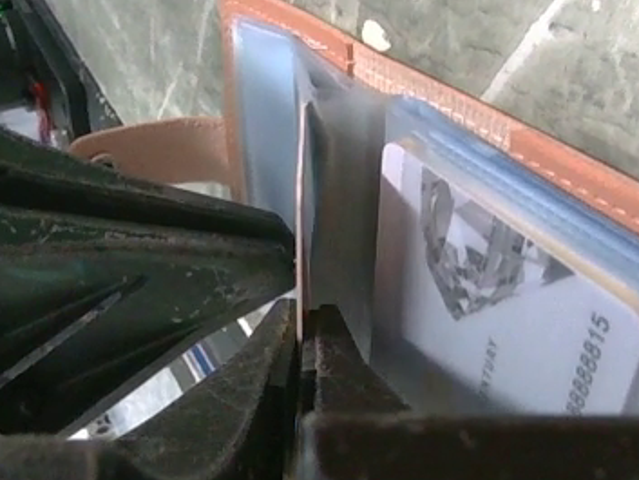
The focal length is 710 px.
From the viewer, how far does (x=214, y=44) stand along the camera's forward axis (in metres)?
0.200

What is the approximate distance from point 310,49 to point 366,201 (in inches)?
1.38

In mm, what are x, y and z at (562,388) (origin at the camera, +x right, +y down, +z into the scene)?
(33, 20, 96)

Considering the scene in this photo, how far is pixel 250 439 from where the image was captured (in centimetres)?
7.8

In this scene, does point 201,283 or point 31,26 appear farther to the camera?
point 31,26

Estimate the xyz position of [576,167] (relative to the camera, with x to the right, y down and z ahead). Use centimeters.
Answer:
(3.5, -1.0, 9.5)

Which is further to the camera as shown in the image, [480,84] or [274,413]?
[480,84]

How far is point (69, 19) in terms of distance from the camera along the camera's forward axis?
353 millimetres

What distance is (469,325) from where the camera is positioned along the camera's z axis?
11.0cm

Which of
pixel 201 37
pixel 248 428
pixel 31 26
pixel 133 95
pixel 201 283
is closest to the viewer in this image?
pixel 248 428

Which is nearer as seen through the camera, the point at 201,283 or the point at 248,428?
the point at 248,428

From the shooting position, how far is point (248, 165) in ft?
0.620

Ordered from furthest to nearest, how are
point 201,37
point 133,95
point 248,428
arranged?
point 133,95 → point 201,37 → point 248,428

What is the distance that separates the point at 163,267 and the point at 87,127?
24.6cm

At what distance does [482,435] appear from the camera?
3.3cm

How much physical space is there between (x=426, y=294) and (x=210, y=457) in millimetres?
57

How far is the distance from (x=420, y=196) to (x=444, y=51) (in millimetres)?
25

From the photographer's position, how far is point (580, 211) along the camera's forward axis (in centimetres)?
9.3

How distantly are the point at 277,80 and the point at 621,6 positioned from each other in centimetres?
8.8

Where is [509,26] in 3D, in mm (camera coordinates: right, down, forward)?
(28, -31, 102)

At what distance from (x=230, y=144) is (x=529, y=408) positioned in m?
0.123

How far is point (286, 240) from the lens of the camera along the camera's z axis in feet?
0.574

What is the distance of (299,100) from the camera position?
5.95 inches
